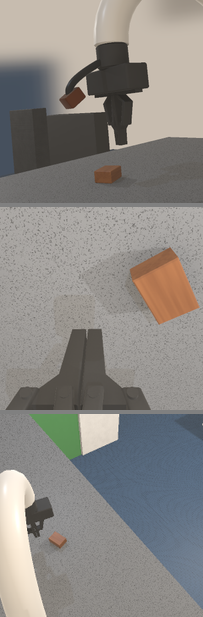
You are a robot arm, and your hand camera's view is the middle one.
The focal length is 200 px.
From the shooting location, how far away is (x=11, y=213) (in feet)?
0.487

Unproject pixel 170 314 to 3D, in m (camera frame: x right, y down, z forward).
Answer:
(0.060, 0.005, 0.171)

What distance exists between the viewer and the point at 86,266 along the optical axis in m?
0.173

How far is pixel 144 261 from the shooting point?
16.7 centimetres

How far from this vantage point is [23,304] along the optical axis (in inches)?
7.83

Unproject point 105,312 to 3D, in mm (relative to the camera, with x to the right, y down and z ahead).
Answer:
(4, 4, 203)

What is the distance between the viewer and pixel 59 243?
162 millimetres

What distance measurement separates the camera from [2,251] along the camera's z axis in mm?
166

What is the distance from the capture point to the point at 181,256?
16.5 cm

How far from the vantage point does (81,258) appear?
16.8 centimetres

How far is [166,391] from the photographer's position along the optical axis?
28.3 centimetres

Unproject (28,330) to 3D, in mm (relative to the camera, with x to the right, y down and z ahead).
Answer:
(-82, 25, 220)
